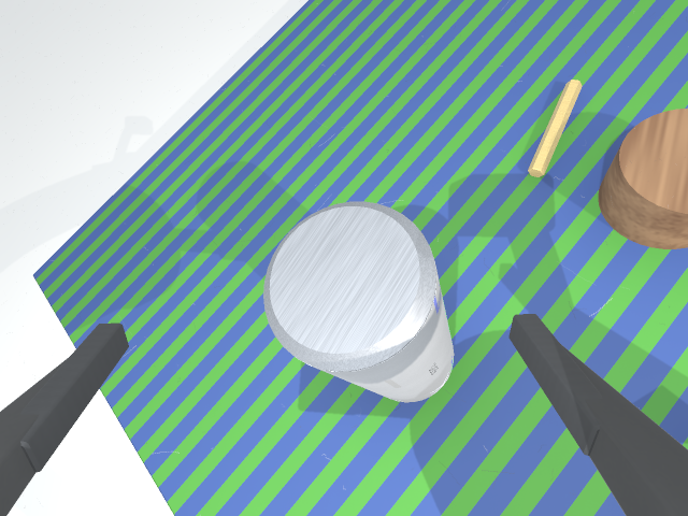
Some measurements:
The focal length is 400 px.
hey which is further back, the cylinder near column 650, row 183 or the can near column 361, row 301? the cylinder
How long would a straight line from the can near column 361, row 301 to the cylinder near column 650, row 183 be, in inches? about 6.8in
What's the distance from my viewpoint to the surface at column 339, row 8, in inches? about 14.7in
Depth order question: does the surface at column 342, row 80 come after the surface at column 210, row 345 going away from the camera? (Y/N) Y
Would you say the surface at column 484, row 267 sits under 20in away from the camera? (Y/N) Y
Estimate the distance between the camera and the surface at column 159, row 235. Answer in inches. about 12.8in
